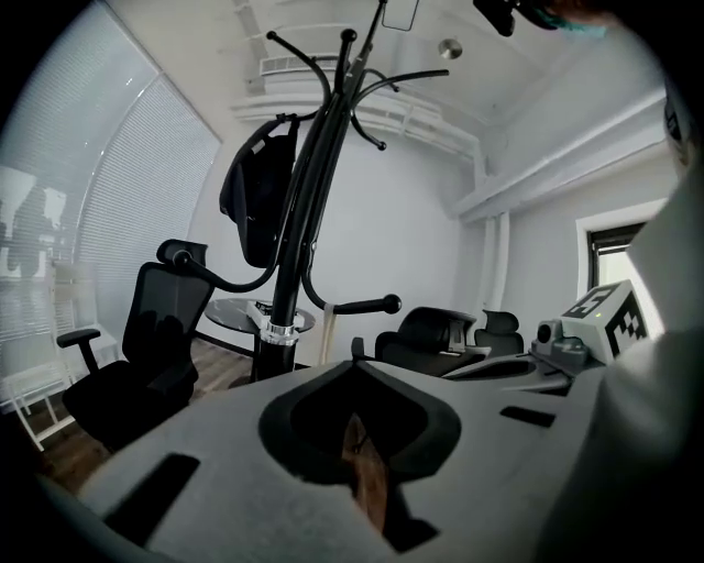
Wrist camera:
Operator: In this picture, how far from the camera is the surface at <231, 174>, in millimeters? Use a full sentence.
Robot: From the viewpoint of this photo, the surface at <231, 174> is 186 millimetres away.
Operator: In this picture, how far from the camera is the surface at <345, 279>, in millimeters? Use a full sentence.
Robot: From the viewpoint of this photo, the surface at <345, 279> is 1589 millimetres away.
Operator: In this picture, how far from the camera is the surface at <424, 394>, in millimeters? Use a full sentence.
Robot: From the viewpoint of this photo, the surface at <424, 394> is 59 millimetres away.
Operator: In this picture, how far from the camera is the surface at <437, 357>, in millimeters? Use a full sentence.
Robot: From the viewpoint of this photo, the surface at <437, 357> is 537 millimetres away.
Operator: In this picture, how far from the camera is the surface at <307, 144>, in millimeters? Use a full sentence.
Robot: From the viewpoint of this photo, the surface at <307, 144> is 196 millimetres away.
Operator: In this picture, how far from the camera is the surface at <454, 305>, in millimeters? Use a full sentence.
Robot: From the viewpoint of this photo, the surface at <454, 305> is 1631 millimetres away.
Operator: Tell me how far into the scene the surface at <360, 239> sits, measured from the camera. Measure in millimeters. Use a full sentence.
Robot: The surface at <360, 239> has a depth from the camera of 1594 millimetres.
